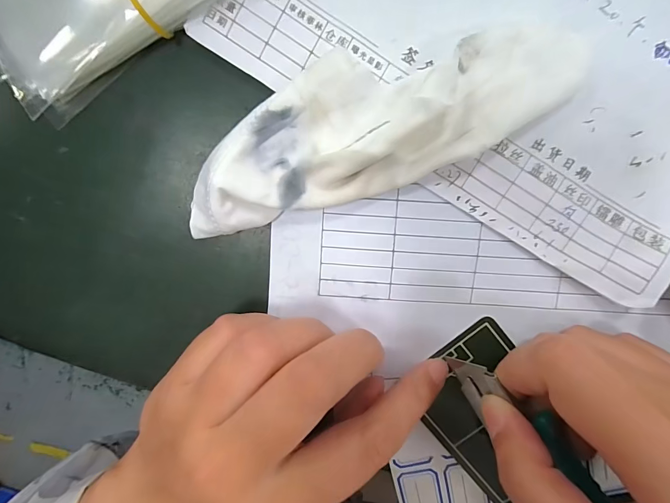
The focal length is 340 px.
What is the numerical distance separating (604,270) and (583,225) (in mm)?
20

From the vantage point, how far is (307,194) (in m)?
0.131

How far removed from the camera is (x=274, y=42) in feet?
0.422

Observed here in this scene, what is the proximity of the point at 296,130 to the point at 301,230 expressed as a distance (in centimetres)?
4.0

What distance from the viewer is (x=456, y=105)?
13.0 centimetres

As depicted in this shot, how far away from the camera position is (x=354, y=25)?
0.422 ft

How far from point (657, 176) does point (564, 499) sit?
0.125m

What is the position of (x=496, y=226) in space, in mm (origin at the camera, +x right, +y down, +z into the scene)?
(66, -10, 140)

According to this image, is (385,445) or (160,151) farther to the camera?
(160,151)

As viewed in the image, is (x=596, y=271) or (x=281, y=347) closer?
(x=281, y=347)

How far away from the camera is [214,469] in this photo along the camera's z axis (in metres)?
0.109

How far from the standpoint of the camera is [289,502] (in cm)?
11.0

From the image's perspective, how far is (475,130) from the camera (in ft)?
0.414

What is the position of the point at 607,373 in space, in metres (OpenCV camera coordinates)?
(0.084, 0.038, 0.106)

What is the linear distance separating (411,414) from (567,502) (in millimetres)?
52

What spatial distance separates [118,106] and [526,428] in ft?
0.641

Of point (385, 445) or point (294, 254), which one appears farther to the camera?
point (294, 254)

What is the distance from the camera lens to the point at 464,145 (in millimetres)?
126

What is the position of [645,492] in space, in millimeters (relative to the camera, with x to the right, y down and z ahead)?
(86, 67, 94)

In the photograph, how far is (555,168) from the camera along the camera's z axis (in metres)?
0.136

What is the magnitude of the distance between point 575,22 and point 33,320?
250 millimetres
